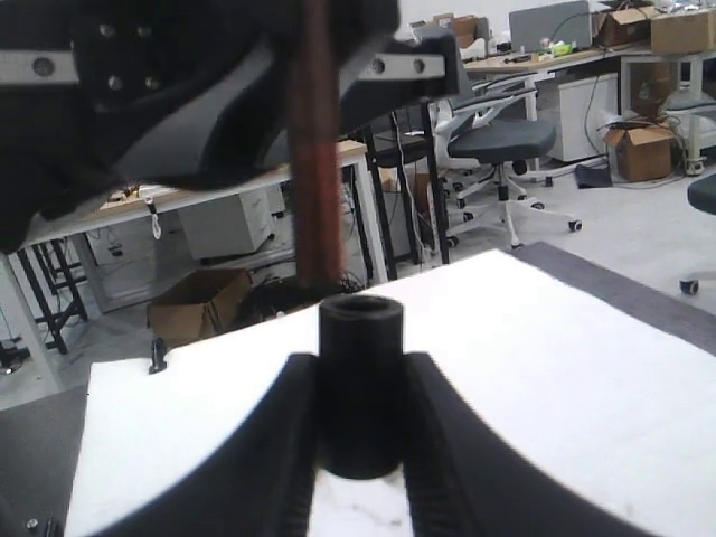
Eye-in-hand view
Estimate the distance from the camera to pixel (576, 473). [metres]
Answer:
I'd say 0.42 m.
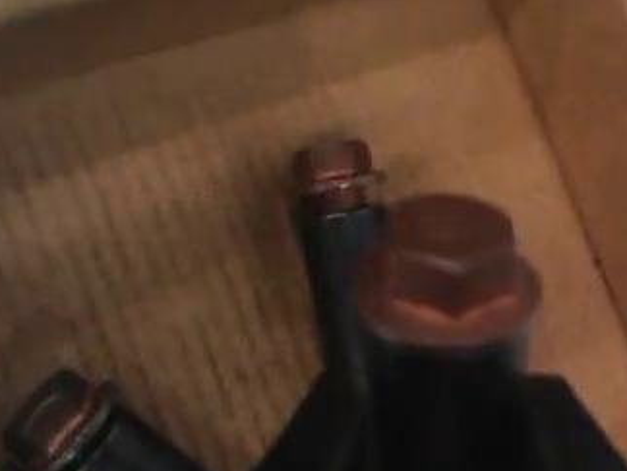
Estimate the distance from the camera to pixel (447, 161). [metres]
Answer:
I'd say 0.20 m.
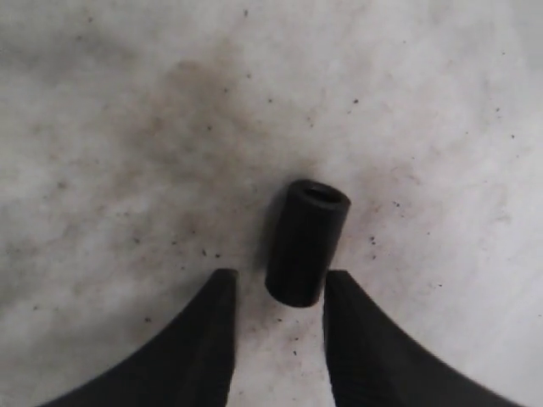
Estimate the distance from the camera to the black sleeve @ (308, 242). [metres]
Answer:
I'd say 0.11 m.
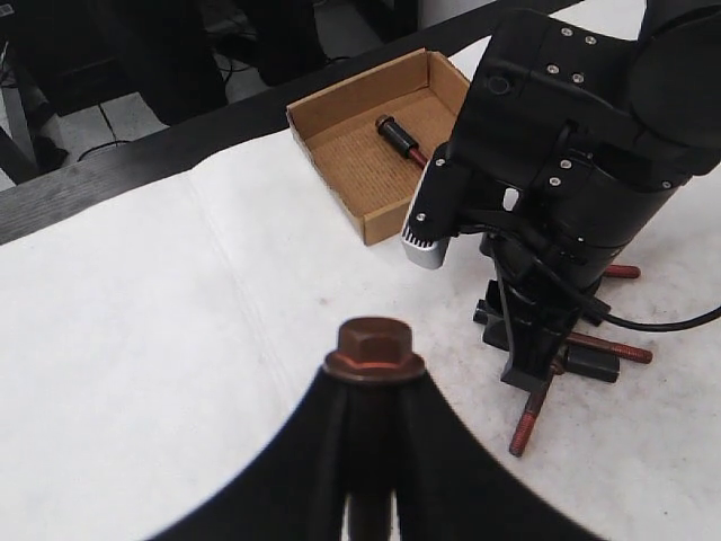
Estimate the distance from the camera to pixel (43, 82). [metres]
Answer:
I'd say 1.56 m.
